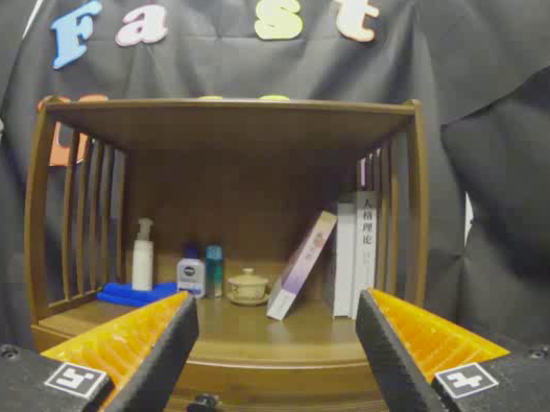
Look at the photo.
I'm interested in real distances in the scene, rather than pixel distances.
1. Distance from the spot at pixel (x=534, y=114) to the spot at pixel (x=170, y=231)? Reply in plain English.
Straight-line distance, the spot at pixel (x=170, y=231) to the spot at pixel (x=534, y=114): 96.4 centimeters.
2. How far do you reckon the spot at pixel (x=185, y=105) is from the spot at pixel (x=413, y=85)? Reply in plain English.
The actual distance between the spot at pixel (x=185, y=105) and the spot at pixel (x=413, y=85) is close to 107.7 centimeters.
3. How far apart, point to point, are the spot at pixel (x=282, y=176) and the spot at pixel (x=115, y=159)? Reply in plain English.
distance from the spot at pixel (x=282, y=176) to the spot at pixel (x=115, y=159) is roughly 39.6 centimeters
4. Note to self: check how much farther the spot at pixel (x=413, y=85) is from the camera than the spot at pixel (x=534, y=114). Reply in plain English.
Depth-wise, the spot at pixel (x=413, y=85) exceeds the spot at pixel (x=534, y=114) by 53.1 centimeters.
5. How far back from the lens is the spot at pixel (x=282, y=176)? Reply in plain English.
In camera coordinates, the spot at pixel (x=282, y=176) has a depth of 75.3 centimeters.
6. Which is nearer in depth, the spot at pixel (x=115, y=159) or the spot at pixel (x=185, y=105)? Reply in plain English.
In the depth comparison of the spot at pixel (x=115, y=159) and the spot at pixel (x=185, y=105), the closer one is the spot at pixel (x=185, y=105).
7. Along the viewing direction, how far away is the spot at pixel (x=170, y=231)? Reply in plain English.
The spot at pixel (x=170, y=231) is at a depth of 74.8 centimeters.
